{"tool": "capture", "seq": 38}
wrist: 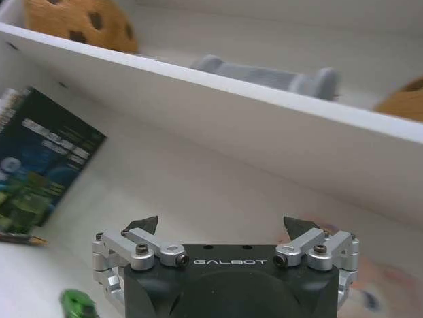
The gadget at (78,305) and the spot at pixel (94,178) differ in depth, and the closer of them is the gadget at (78,305).
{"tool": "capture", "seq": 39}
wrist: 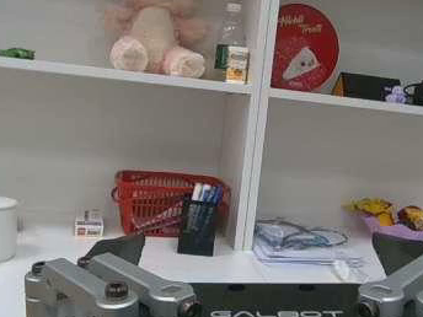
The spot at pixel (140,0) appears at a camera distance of 1054 mm.
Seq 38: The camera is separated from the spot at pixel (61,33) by 542 mm.
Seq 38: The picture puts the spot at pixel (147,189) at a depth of 561 mm.
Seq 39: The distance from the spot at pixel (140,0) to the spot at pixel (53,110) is 333 mm.
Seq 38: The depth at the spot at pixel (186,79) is 316 mm.
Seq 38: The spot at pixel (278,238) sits 403 mm from the camera.
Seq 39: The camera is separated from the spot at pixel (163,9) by 1055 mm.
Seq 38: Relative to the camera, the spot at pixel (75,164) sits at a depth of 618 mm.
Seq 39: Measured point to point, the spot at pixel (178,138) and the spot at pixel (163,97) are 108 mm apart.
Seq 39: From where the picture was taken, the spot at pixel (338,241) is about 1093 mm away.
